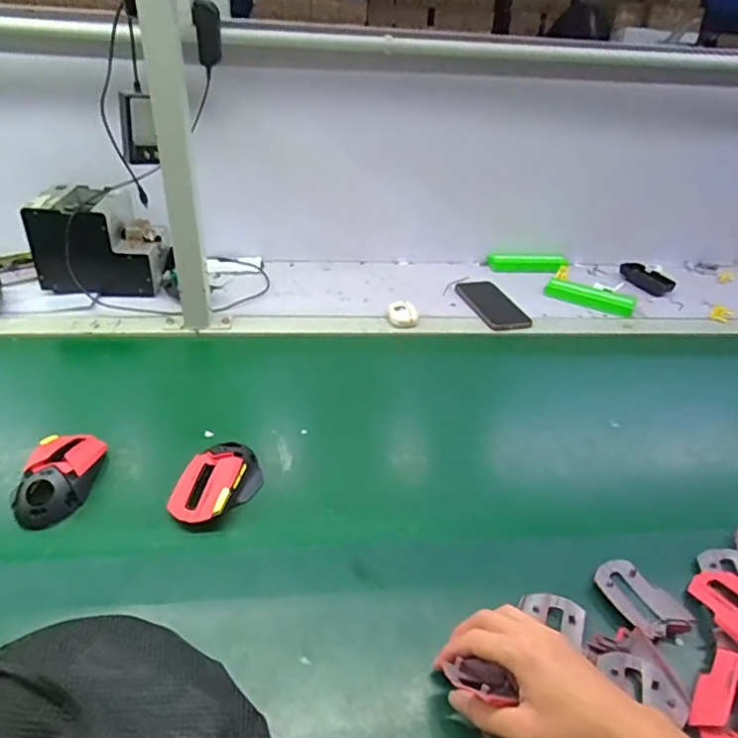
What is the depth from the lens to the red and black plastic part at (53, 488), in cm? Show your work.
Opposite edges: (79, 434), (33, 530)
Real size parallel to the image plane ≈ 11.3 cm
Size in pixels = √((79 - 33)² + (530 - 434)²) = 106 px
Focal length ≈ 560 px
Distance = focal length · real size / size in pixels = 560 · 11.3 / 106 = 59.7 cm
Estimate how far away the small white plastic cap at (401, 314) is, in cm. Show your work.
Opposite edges: (386, 315), (418, 315)
Real size parallel to the image plane ≈ 5.1 cm
Size in pixels = 418 - 386 = 32 px
Distance = focal length · real size / size in pixels = 560 · 5.1 / 32 = 89.2 cm
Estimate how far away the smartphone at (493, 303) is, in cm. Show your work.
Opposite edges: (455, 285), (531, 326)
Real size parallel to the image plane ≈ 15.0 cm
Size in pixels = √((531 - 455)² + (326 - 285)²) = 86 px
Distance = focal length · real size / size in pixels = 560 · 15.0 / 86 = 97.7 cm
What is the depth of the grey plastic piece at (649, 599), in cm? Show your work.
Opposite edges: (600, 565), (684, 633)
Real size parallel to the image plane ≈ 10.0 cm
Size in pixels = √((684 - 600)² + (633 - 565)²) = 108 px
Distance = focal length · real size / size in pixels = 560 · 10.0 / 108 = 51.9 cm
